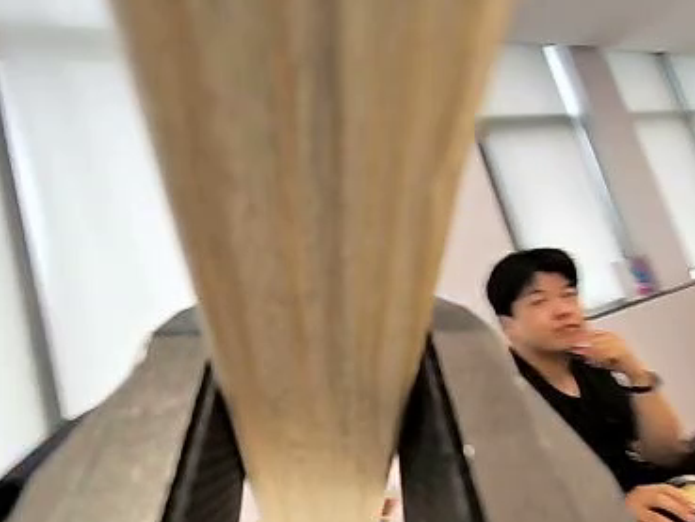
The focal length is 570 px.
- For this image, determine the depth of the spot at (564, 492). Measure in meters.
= 0.058
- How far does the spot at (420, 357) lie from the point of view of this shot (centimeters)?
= 7.0
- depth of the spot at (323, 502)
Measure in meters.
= 0.087
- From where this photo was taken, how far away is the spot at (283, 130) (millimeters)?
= 46
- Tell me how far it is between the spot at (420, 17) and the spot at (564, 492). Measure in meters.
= 0.047
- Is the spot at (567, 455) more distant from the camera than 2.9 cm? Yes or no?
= Yes.
